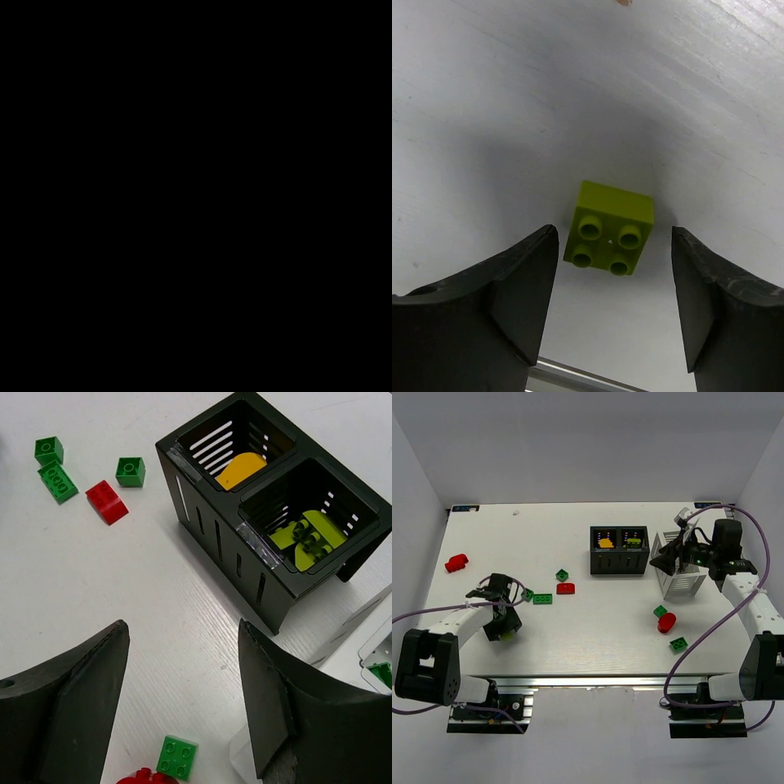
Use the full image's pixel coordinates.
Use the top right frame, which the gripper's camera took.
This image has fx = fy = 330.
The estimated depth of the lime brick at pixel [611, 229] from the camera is 129 mm.
